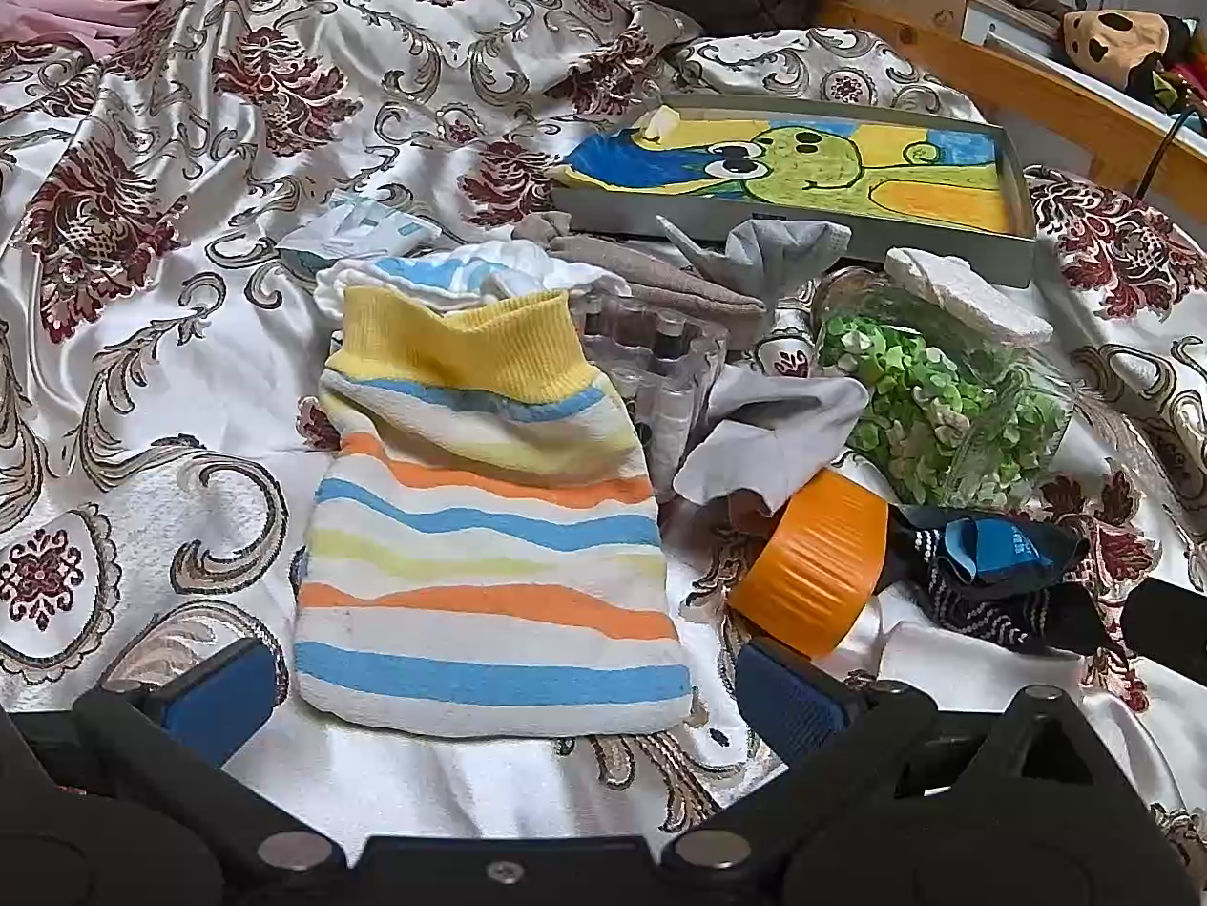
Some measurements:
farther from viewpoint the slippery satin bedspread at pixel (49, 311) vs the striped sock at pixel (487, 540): The slippery satin bedspread
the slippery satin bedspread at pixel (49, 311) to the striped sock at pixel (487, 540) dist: 29 centimetres
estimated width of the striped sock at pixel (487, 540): 12 centimetres
